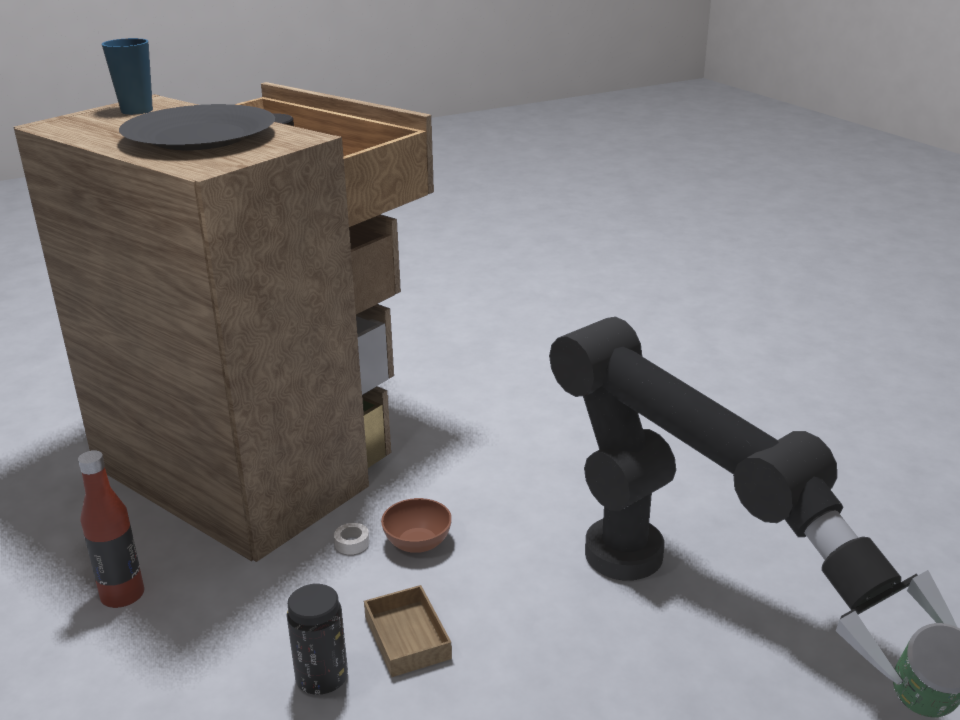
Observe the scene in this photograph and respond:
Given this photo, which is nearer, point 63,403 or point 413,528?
point 413,528

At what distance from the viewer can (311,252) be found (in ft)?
4.479

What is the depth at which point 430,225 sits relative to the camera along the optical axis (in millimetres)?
2680

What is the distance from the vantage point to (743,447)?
1235 millimetres

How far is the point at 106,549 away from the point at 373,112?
0.765 metres

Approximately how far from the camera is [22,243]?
259.6cm

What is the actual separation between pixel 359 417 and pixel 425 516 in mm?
186

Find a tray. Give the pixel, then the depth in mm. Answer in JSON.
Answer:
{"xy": [407, 630], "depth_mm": 1327}

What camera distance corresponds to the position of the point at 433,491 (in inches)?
63.33

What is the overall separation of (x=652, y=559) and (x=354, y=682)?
0.449 metres

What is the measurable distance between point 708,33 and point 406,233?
2125 millimetres

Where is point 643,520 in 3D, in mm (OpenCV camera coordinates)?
(230, 226, 1396)

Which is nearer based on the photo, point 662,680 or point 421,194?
point 662,680

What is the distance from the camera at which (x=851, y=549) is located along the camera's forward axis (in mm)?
1141

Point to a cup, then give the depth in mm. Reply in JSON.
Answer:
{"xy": [130, 73], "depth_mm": 1434}

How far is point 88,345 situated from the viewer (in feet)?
4.988

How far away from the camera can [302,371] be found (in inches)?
55.88

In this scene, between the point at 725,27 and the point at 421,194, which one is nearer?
the point at 421,194

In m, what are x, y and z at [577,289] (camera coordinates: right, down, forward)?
(0.226, -0.164, 2.301)
